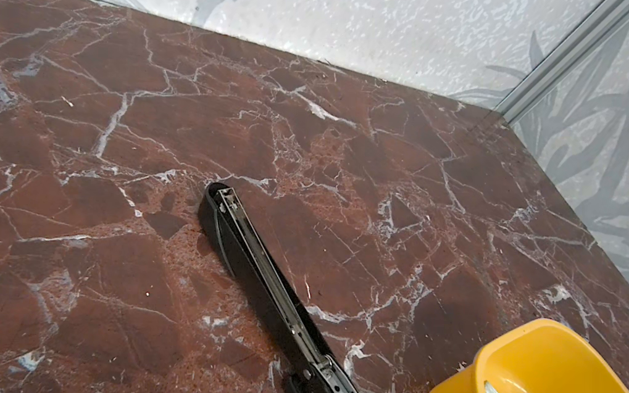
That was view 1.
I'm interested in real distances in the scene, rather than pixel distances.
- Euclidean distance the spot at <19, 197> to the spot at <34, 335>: 92 mm
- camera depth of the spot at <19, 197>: 239 mm
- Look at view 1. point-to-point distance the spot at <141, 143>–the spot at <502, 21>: 614 mm
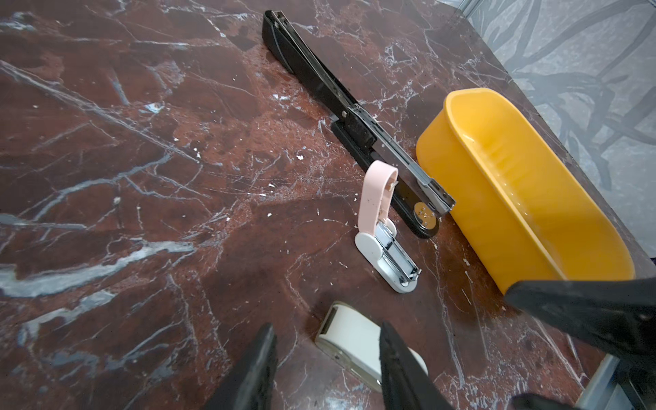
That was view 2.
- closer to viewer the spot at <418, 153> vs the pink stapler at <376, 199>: The pink stapler at <376, 199>
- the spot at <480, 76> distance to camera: 491 mm
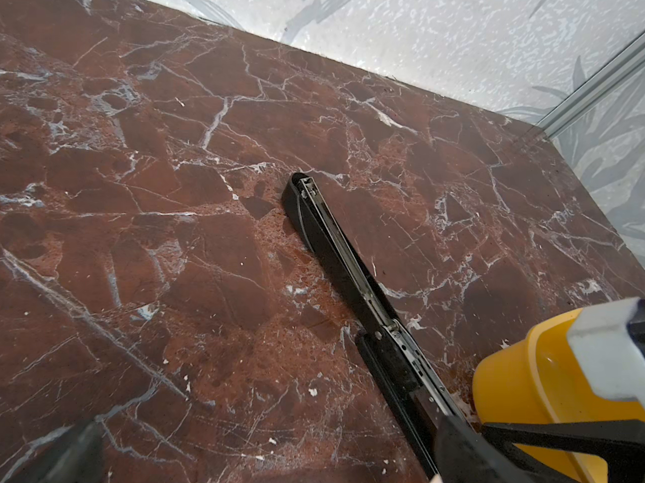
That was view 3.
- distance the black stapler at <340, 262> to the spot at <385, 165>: 189 mm
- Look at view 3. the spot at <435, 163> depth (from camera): 483 mm
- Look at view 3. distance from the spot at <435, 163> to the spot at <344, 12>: 240 mm
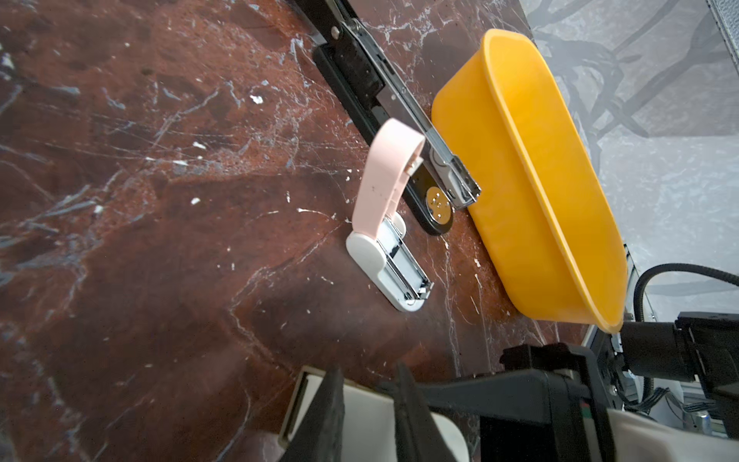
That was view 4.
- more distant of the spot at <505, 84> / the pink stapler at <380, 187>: The spot at <505, 84>
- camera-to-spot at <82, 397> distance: 84 mm
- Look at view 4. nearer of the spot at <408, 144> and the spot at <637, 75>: The spot at <408, 144>
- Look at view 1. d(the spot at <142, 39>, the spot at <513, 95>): 686 mm
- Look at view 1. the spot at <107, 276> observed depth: 242 mm
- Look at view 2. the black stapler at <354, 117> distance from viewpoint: 231 mm
